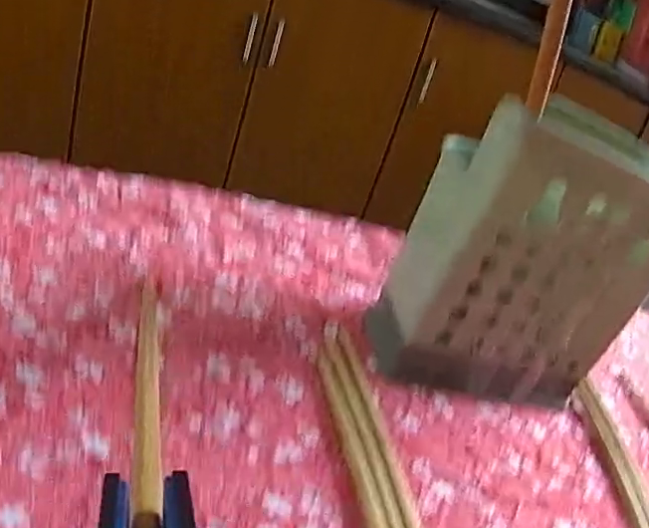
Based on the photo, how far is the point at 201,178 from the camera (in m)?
1.45

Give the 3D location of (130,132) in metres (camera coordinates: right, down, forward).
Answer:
(-0.430, -0.311, 1.337)

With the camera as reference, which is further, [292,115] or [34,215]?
[292,115]

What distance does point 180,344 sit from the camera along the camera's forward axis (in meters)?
0.26

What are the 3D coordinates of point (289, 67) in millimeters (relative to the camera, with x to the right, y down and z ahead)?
(-61, -446, 1349)

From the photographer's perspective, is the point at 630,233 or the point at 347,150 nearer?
the point at 630,233

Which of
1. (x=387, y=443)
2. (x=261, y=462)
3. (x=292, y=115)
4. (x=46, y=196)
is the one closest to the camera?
(x=261, y=462)

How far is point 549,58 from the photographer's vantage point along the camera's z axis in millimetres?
203

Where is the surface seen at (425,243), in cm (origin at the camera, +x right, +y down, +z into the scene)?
(4.8, -1.0, 28.6)

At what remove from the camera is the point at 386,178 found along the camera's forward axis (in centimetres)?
158.5

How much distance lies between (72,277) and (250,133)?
1.19 metres

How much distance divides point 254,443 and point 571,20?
84.42 inches

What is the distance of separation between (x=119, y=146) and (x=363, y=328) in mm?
1175

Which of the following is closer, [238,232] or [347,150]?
[238,232]

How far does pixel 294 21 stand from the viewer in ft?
4.23

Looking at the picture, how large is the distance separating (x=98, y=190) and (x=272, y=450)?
19.7cm

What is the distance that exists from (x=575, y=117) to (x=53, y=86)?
47.60 inches

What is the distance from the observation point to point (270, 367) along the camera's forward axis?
272 millimetres

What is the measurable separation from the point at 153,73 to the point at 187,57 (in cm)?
8.3

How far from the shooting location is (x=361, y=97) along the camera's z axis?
143.4 cm

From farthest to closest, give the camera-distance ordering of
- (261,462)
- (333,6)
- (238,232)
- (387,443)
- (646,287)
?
(333,6) → (238,232) → (646,287) → (387,443) → (261,462)

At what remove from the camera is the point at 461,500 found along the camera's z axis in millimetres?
247

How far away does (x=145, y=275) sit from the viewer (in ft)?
0.96
